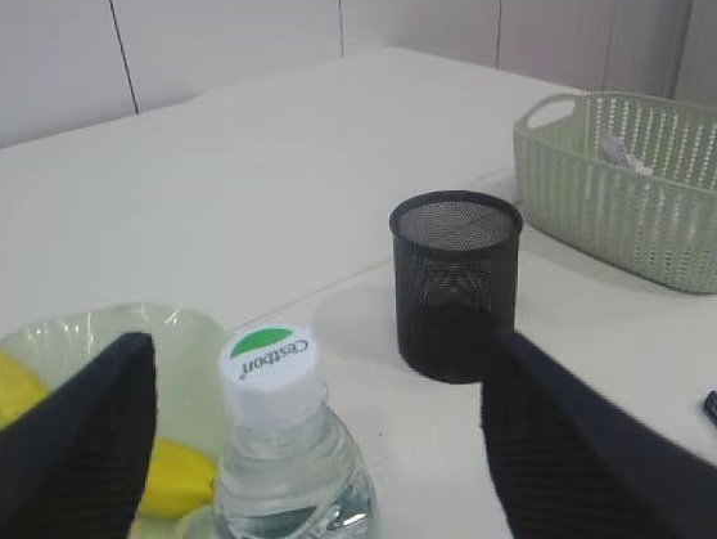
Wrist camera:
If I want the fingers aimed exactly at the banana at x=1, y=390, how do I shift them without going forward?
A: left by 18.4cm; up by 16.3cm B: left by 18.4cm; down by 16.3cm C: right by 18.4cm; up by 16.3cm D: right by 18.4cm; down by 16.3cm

B: left by 18.4cm; down by 16.3cm

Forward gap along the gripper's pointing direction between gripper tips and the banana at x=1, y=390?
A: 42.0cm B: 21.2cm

B: 21.2cm

